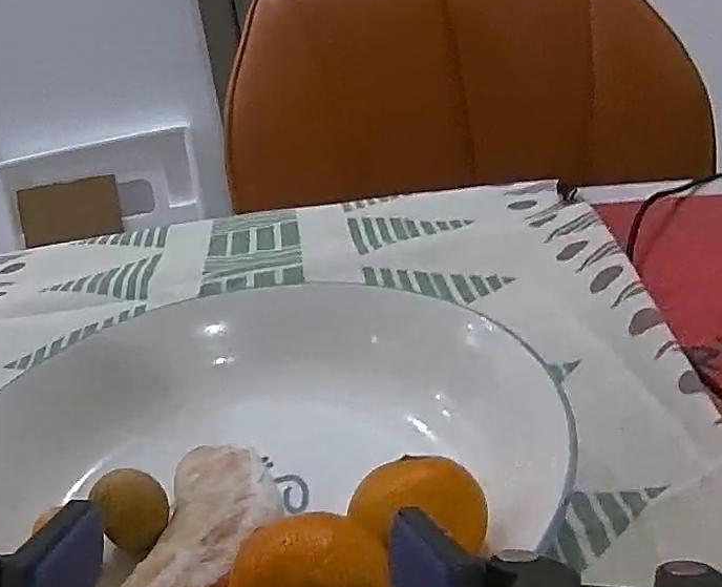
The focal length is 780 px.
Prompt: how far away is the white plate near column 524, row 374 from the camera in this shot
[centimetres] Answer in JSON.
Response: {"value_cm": 25.0}

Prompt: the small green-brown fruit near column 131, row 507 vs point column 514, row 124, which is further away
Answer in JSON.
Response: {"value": "point column 514, row 124"}

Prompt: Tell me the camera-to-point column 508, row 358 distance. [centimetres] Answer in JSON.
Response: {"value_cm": 25.9}

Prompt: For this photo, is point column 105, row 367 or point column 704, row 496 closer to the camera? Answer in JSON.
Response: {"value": "point column 704, row 496"}

